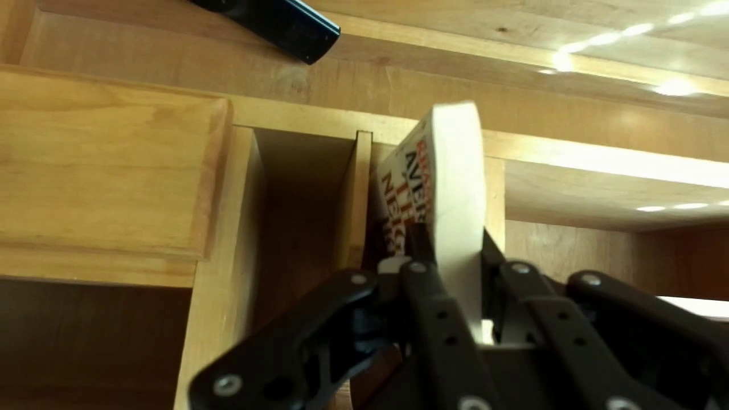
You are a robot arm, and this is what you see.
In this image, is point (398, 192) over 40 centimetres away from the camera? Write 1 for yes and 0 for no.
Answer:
0
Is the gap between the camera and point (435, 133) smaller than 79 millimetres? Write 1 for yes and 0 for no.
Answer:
0
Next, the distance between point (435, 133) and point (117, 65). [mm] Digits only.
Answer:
339
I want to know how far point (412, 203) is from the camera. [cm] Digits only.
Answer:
17.3
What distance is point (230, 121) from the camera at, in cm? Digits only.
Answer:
21.9
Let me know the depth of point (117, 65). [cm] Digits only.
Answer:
36.6
